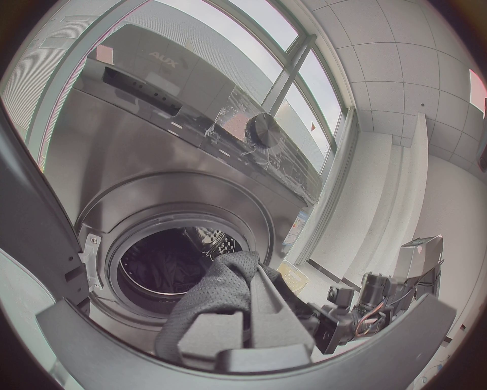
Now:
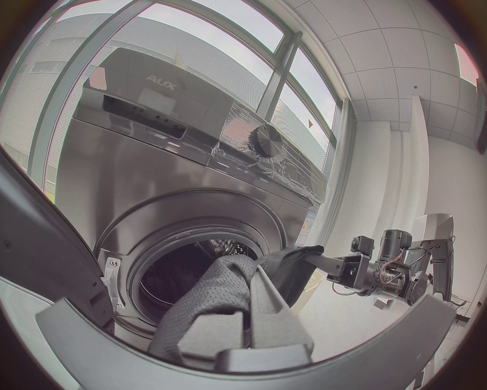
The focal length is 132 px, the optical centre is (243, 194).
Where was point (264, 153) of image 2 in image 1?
[260, 143]
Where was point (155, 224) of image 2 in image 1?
[139, 203]
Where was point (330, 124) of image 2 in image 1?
[332, 130]
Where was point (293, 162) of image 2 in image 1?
[289, 157]
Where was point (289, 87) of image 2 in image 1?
[296, 88]
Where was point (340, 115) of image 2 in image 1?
[343, 122]
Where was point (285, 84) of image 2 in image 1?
[293, 84]
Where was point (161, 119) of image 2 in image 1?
[160, 96]
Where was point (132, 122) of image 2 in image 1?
[130, 95]
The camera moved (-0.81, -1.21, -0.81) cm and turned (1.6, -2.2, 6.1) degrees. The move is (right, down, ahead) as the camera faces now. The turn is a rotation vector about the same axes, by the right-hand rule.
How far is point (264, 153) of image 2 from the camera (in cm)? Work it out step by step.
Same point in image 1: (260, 143)
Lens distortion: small
Corrected for the turn = (260, 143) rotated by (-1.6, 2.2, -6.1) degrees = (260, 145)
Shift in y = 145 - 153 = -8 px, too small to triangulate
Depth by eye ~ 21.2 cm
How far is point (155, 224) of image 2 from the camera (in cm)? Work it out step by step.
Same point in image 1: (139, 203)
Lens distortion: too large to triangulate
Depth by eye ~ 16.9 cm
